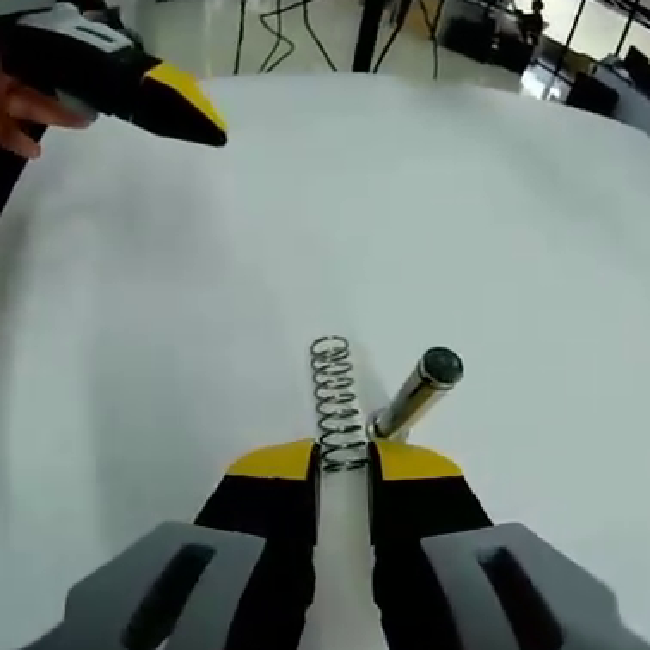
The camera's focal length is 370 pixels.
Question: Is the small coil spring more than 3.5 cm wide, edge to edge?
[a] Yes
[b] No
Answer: [b] No

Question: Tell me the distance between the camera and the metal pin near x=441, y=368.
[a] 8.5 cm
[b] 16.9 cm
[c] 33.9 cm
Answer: [a] 8.5 cm

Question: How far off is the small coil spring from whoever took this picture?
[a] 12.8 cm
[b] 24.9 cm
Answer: [a] 12.8 cm

